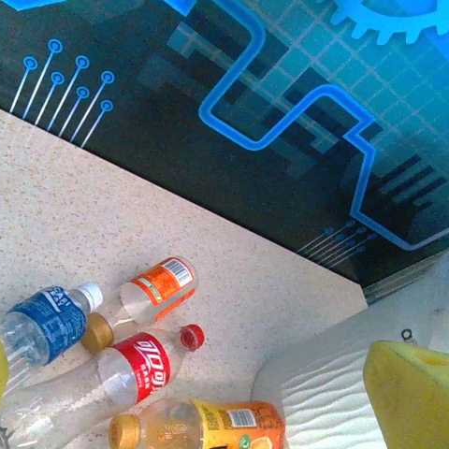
From the camera's view, the blue-labelled bottle seen at (49, 323) is on which side of the orange-labelled bottle seen at (158, 286): right or left?
=> left
When a scanner sweeps this picture from top to bottom, does it reach the blue-labelled bottle seen at (49, 323) earlier than the orange-drink bottle seen at (203, 426)?
=> yes
In the camera image, if the gripper moves a little to the right, is it moving away from or toward the blue-labelled bottle seen at (49, 323)?
=> away from
Taking image rows numbered from the top, is the row of the orange-labelled bottle seen at (158, 286) minus the row of the red-labelled bottle seen at (131, 367) positive or negative?
=> negative
Someone behind the camera has a finger on the orange-drink bottle seen at (203, 426). Should I tell them to slide it right or left to reach the red-labelled bottle seen at (131, 367)?
=> left
Would swinging the camera right bring the red-labelled bottle seen at (131, 367) closer to the middle of the image?
=> no
